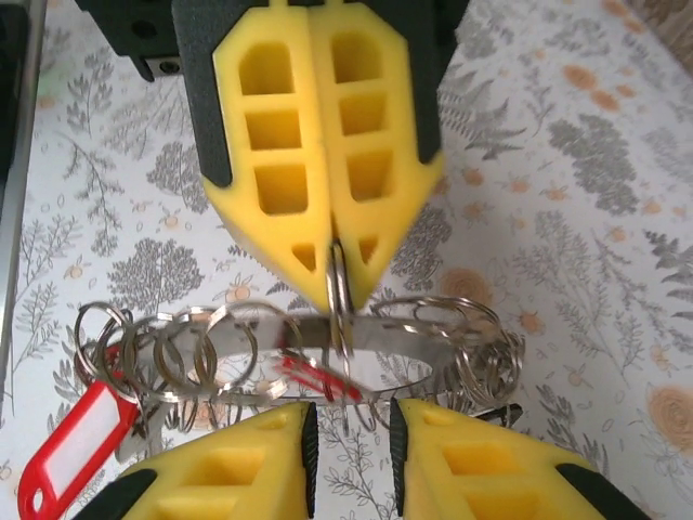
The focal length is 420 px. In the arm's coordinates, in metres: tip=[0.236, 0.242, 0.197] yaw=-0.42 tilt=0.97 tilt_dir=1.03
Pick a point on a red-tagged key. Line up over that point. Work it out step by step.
Red-tagged key: pixel (102, 417)
Spot straight below the gripper: (304, 472)
Gap right in the picture ~ -0.065 m
Gap up in the picture ~ 0.006 m
Picture right, in the arm's axes = (cos(yaw), sin(yaw)) = (cos(-0.42), sin(-0.42)) = (0.913, -0.408)
Picture up, in the arm's axes = (-sin(yaw), cos(yaw)) = (0.408, 0.913)
Move = gap right * picture right + gap up * picture up = -0.065 * (0.913, -0.408) + 0.006 * (0.408, 0.913) = (-0.057, 0.032) m
Target = tip + move = (0.236, 0.242) + (-0.057, 0.032) = (0.179, 0.274) m
Length of the move = sqrt((-0.057)**2 + 0.032**2) = 0.065 m
Lined up to begin with (within 0.02 m)? 0.065 >= 0.02, so no
